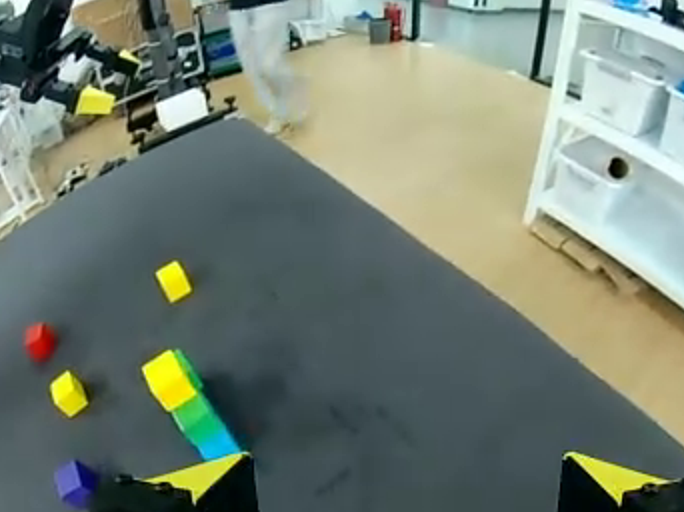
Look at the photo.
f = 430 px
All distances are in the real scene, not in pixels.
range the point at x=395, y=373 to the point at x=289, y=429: 11.2 cm
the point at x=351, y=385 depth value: 37.9 cm
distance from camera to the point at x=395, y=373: 38.3 cm
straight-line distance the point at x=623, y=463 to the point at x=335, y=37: 450.2 cm
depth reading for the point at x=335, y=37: 401.8 cm
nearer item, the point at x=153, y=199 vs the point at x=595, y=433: the point at x=595, y=433
